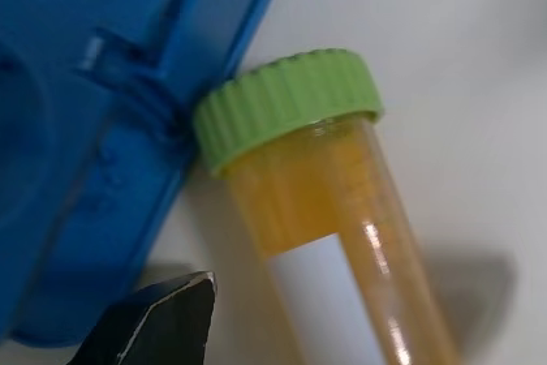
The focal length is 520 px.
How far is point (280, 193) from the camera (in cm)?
9.1
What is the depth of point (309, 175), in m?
0.090
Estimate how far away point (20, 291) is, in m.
0.069
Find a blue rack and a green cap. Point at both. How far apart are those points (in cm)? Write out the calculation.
Blue rack: at (78, 41), depth ≈ 6.9 cm
Green cap: at (298, 91), depth ≈ 8.8 cm
Difference across the image ≈ 2.8 cm
Depth difference = 8.8 - 6.9 = 1.9 cm
Straight-line distance = sqrt(difference across the image^2 + depth difference^2) = sqrt(2.8^2 + 1.9^2) = 3.4 cm
